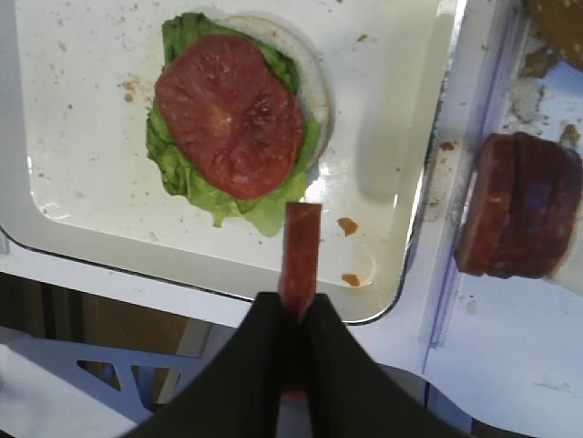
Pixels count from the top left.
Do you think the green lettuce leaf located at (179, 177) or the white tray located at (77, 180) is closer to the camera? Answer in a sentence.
Between the white tray located at (77, 180) and the green lettuce leaf located at (179, 177), the nearer to the camera turns out to be the green lettuce leaf.

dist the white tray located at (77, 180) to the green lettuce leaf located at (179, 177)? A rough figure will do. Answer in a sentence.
In the real scene, the white tray located at (77, 180) and the green lettuce leaf located at (179, 177) are separated by 90 millimetres, point to point.

